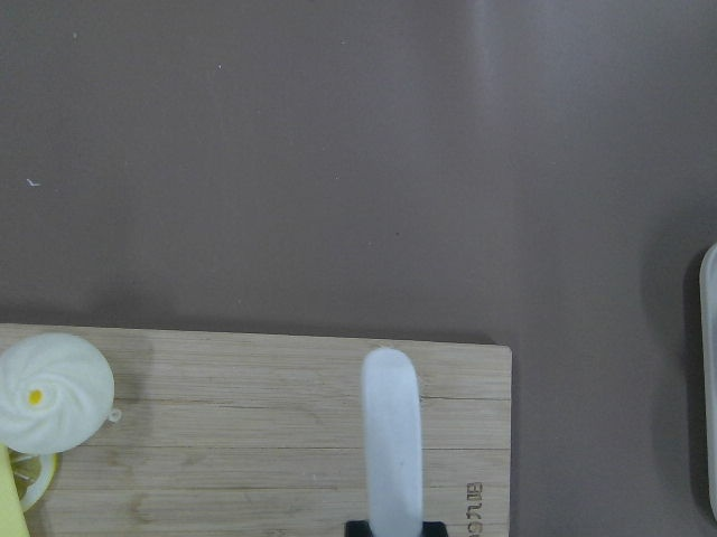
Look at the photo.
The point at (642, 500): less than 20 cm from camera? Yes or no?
no
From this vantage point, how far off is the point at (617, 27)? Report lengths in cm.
39.4
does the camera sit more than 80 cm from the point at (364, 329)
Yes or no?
no
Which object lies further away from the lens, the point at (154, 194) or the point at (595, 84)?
point at (595, 84)
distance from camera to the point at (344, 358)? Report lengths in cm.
31.2
